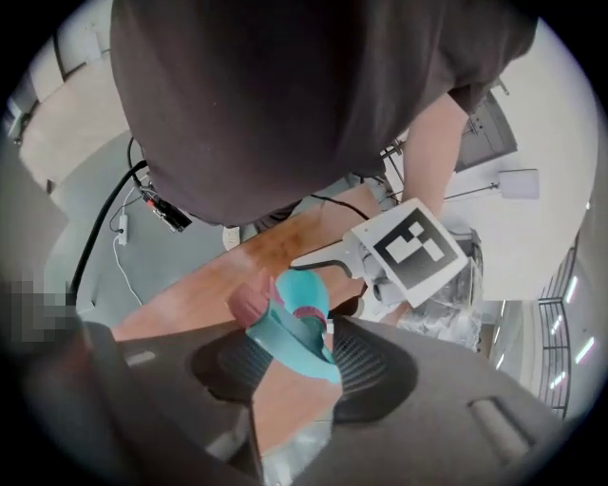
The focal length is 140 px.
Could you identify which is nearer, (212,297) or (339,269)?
(212,297)

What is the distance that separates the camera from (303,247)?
1.236 feet

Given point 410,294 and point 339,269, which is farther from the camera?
point 339,269

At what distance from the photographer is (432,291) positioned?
0.094 m

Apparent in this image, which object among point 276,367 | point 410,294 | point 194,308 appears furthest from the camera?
point 276,367

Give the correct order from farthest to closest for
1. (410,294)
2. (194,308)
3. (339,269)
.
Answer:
(339,269)
(194,308)
(410,294)

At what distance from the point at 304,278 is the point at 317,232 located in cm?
23.2

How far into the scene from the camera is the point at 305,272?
0.197 meters

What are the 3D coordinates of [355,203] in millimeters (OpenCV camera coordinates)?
(184, -149, 501)

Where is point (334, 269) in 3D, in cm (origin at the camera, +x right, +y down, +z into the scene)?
(8.7, 7.4, 41.9)

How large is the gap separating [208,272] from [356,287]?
426 millimetres

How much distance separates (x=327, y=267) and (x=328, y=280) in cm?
3.8

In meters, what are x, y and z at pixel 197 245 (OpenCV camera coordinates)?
(-0.816, 0.009, 0.932)

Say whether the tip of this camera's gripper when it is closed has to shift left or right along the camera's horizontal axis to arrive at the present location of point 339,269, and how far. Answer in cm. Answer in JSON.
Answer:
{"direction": "right", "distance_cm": 11.1}

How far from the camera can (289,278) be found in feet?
0.630

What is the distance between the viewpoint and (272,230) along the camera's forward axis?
34.4cm

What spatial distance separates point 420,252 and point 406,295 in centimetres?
4.0

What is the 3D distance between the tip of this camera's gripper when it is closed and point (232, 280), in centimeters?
23.6

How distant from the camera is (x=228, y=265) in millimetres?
287

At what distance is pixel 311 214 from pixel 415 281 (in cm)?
32.9

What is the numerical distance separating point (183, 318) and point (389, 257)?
1.223 ft

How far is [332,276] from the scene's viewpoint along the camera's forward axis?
0.411 metres

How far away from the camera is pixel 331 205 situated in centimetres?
44.1

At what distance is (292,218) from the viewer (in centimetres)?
37.2

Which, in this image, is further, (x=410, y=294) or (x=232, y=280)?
(x=232, y=280)

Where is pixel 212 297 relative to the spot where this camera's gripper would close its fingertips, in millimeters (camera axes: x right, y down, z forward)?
(-190, 60, 155)
